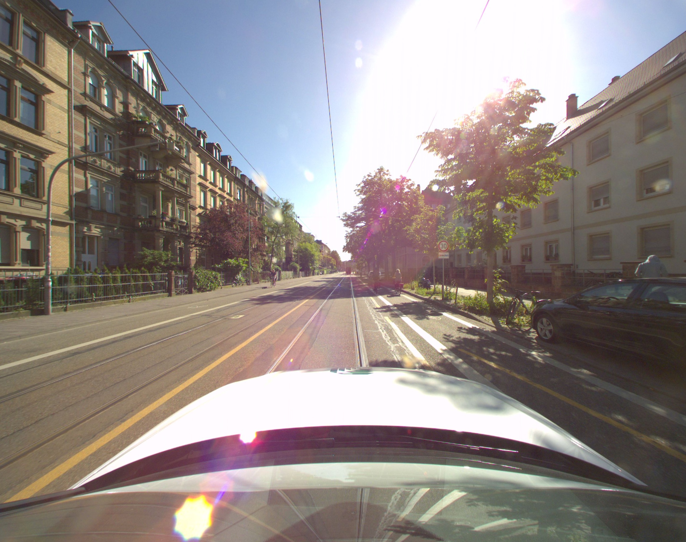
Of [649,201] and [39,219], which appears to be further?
[39,219]

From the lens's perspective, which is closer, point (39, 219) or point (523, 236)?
point (39, 219)

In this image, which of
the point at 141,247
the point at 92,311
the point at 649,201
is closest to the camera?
the point at 92,311

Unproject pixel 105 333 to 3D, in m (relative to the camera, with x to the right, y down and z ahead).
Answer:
(-6.27, 1.62, 6.65)

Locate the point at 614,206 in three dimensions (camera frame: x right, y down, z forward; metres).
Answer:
(15.24, -3.55, 14.65)

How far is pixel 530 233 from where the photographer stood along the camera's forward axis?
21.5 meters

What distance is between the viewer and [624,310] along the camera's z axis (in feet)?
13.1

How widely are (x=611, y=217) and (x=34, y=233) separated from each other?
32.2m

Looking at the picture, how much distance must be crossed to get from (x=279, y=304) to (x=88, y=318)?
6369mm

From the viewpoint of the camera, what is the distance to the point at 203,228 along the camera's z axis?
26052mm

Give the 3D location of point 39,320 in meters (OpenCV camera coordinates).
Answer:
(-9.83, 1.59, 8.18)

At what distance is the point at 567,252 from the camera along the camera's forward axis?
17.9 metres

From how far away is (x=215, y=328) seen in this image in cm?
701

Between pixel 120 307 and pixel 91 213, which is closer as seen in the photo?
pixel 120 307

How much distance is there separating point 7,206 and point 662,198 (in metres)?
31.9

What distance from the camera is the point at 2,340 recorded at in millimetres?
6119

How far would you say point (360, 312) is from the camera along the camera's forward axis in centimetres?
966

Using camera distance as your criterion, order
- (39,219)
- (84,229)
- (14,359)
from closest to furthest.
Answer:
(14,359), (39,219), (84,229)

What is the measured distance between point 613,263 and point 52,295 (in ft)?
87.2

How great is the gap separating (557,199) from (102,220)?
32.1 meters

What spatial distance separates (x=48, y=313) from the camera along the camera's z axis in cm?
906

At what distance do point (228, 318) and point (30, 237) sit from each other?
14192 millimetres

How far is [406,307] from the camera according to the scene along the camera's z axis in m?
10.8
